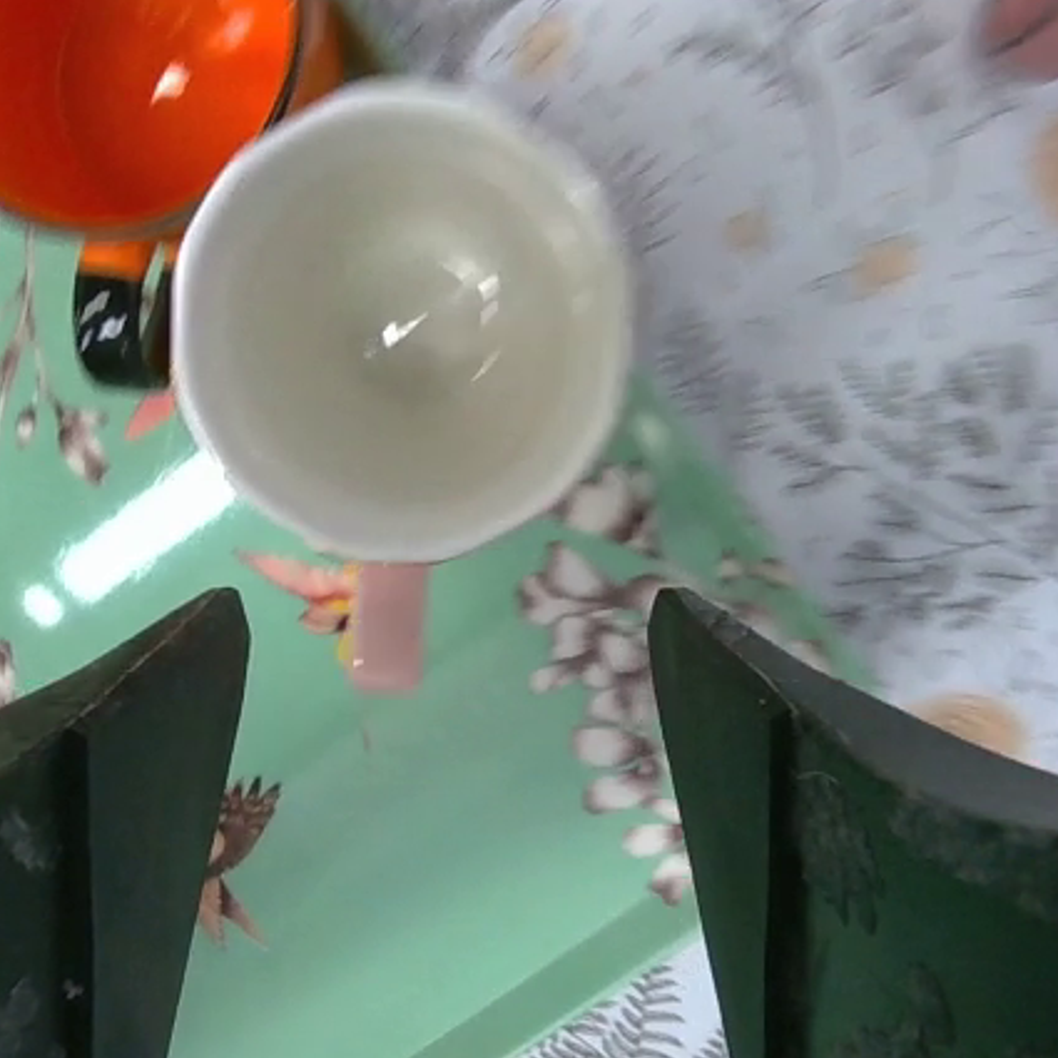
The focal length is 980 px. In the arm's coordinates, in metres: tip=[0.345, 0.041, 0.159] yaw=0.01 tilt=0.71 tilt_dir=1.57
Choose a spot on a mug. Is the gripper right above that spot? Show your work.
Mug: at (402, 282)
Going straight down, the gripper lands at: (442, 573)
Gap right in the picture: about -0.008 m
Gap up in the picture: about 0.054 m
Picture right, in the arm's axes = (cos(yaw), sin(yaw)) = (cos(0.01), sin(0.01)) = (1.000, 0.010)
Picture up, in the arm's axes = (-sin(yaw), cos(yaw)) = (-0.010, 1.000)
Move = gap right * picture right + gap up * picture up = -0.008 * (1.000, 0.010) + 0.054 * (-0.010, 1.000) = (-0.009, 0.054) m
Target = tip + move = (0.345, 0.041) + (-0.009, 0.054) = (0.336, 0.095) m
Length of the move = sqrt((-0.009)^2 + 0.054^2) = 0.055 m
Lined up (within 0.02 m)? 0.055 >= 0.02, so no
